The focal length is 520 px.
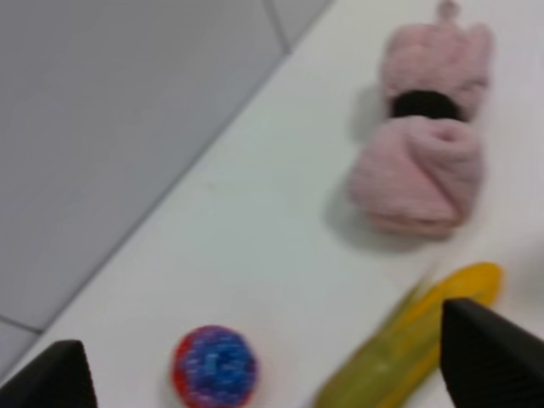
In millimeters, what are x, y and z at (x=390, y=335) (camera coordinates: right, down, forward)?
(83, 93, 360)

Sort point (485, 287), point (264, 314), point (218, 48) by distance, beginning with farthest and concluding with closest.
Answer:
point (218, 48)
point (264, 314)
point (485, 287)

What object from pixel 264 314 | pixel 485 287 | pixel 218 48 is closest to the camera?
pixel 485 287

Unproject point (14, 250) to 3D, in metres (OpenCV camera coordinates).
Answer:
(-0.226, 0.044, 0.462)

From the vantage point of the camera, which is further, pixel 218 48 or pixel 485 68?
pixel 218 48

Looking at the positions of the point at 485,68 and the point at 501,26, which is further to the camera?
the point at 501,26

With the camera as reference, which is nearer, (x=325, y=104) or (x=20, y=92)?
(x=20, y=92)

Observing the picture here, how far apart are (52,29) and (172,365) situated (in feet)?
0.886

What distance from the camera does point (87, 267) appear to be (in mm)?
517

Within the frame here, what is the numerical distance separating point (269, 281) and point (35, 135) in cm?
22.9

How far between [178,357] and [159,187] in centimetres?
21.0

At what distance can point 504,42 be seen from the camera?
1.651 ft

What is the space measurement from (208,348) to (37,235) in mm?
205

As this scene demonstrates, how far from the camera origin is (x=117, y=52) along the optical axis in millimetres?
448

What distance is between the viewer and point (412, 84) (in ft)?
1.292

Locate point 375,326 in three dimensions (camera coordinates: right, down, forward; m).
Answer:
(0.083, 0.100, 0.410)

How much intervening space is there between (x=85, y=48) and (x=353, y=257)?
0.282m

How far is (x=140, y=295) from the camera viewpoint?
0.485m

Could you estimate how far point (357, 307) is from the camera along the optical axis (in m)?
0.422

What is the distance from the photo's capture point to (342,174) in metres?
0.483

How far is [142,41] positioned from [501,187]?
333 millimetres

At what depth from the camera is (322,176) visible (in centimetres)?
48.9

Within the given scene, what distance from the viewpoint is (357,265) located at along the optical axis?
43.8cm
